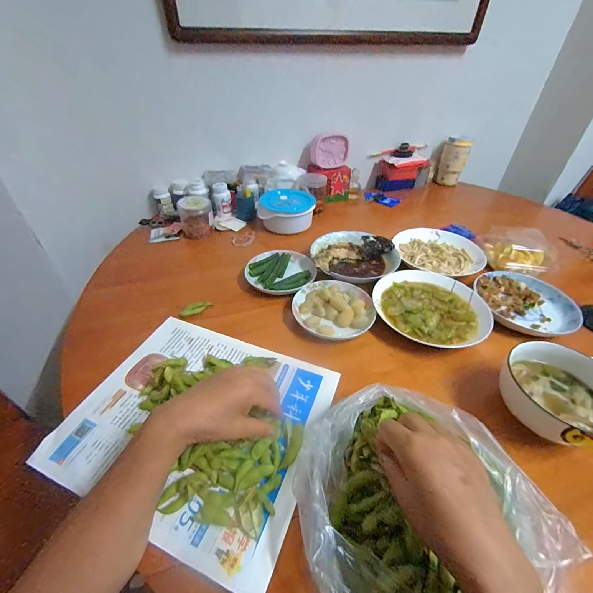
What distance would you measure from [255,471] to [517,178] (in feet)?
5.278

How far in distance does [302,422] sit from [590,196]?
1501mm

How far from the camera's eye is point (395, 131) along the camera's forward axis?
111.6 centimetres

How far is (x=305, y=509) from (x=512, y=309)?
0.530 metres

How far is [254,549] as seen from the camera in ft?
0.999

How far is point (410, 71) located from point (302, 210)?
2.154ft

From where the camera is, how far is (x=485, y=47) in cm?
96.6

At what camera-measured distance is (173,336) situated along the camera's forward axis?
1.715ft

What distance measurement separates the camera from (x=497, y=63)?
1010mm

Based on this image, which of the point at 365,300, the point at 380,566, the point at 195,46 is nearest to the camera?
the point at 380,566

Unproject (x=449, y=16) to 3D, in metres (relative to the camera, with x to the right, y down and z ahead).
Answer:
(0.460, -0.843, 0.883)

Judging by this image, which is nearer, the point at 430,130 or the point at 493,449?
the point at 493,449

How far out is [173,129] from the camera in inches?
36.05

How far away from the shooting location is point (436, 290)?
1.990ft

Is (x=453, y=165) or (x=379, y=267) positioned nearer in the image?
(x=379, y=267)

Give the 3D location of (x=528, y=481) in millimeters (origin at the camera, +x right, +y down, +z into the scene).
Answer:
(224, 179, 287)

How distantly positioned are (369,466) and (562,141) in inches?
58.41

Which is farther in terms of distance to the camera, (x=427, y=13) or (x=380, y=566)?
(x=427, y=13)

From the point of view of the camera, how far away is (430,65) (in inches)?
38.73

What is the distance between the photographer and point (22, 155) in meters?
0.638

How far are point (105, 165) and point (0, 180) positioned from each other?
0.240 meters

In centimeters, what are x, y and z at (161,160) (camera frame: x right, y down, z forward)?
(-43.8, -44.1, 94.3)

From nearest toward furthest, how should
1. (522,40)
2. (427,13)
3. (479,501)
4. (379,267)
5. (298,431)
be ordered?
(479,501), (298,431), (379,267), (427,13), (522,40)
